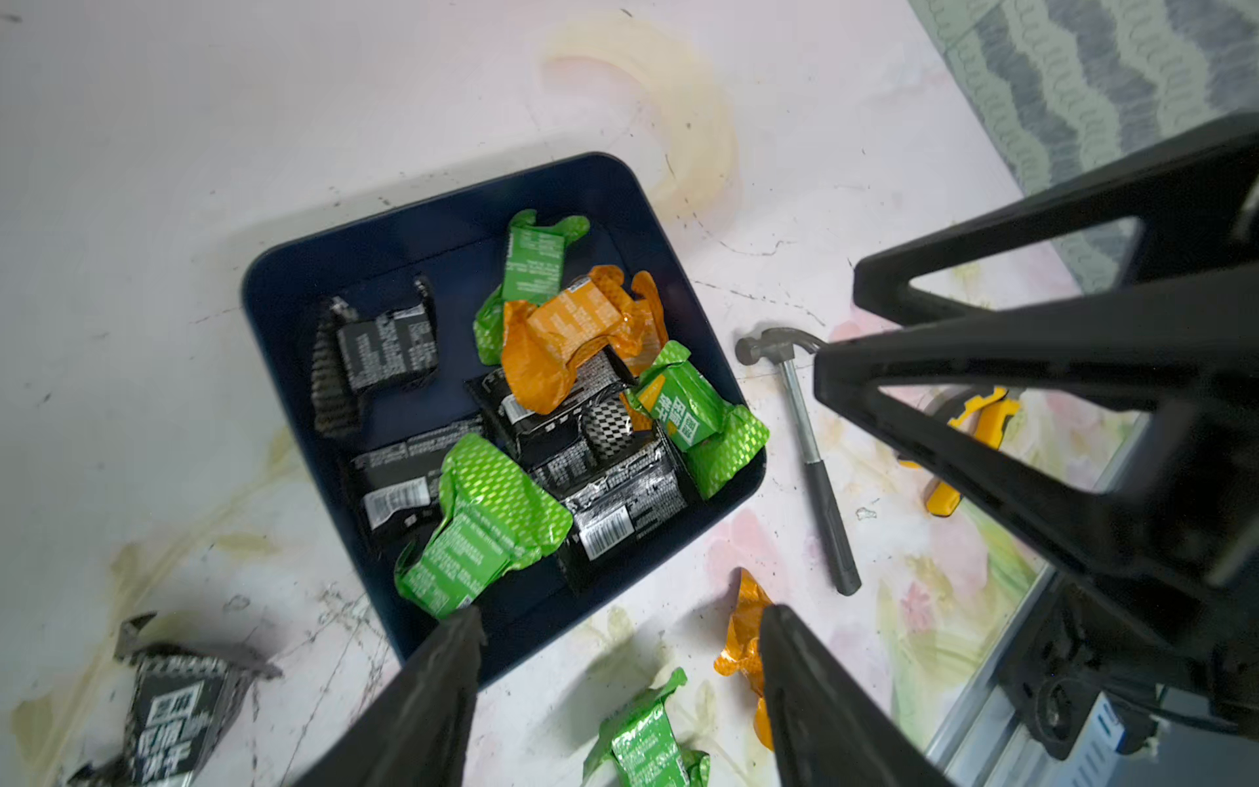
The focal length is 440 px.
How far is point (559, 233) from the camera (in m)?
0.255
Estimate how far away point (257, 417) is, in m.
0.212
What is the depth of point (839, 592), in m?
0.286
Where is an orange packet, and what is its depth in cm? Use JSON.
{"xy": [741, 657], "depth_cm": 23.5}
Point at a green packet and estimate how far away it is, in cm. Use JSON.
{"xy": [505, 526], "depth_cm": 21.2}
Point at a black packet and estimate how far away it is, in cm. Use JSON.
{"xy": [395, 473], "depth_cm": 20.6}
